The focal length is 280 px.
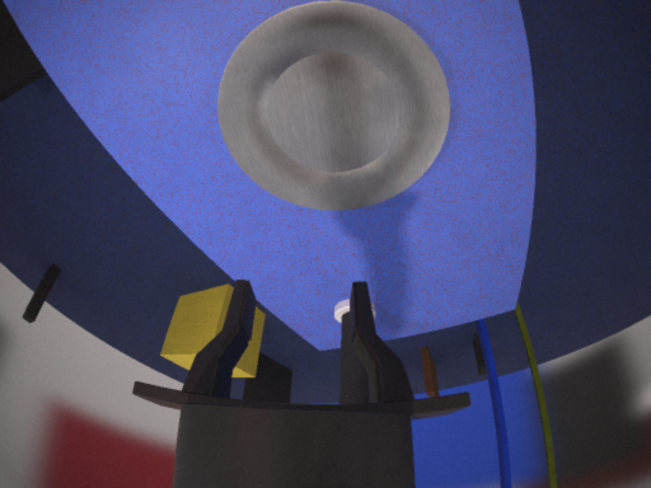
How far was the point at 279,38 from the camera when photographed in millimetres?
226

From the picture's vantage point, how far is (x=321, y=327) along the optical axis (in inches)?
26.93

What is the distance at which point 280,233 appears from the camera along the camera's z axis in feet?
1.46

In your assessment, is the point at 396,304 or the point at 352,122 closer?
the point at 352,122

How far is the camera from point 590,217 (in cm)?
114.5

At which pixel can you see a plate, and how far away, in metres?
(333, 106), 0.288 metres

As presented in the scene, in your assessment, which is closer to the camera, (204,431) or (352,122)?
(204,431)

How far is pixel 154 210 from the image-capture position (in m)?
1.27

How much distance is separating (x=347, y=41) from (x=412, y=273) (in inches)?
15.87

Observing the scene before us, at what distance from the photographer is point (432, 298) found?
0.57 m

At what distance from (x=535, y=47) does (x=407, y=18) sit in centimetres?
89.2

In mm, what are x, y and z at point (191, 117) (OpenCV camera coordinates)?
(-165, -156, 301)

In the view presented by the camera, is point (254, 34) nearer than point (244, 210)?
Yes

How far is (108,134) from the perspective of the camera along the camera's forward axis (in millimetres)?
307

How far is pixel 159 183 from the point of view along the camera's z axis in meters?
0.38

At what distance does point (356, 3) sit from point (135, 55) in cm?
25.7

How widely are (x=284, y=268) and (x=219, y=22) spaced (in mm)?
405

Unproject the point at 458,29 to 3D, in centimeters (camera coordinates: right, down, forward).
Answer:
(13.7, -22.0, 21.2)
